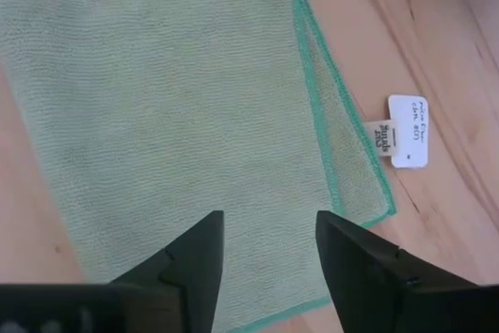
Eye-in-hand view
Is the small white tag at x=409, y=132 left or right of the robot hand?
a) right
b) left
a
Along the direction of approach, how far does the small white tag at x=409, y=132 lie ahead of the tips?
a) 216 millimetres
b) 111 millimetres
b
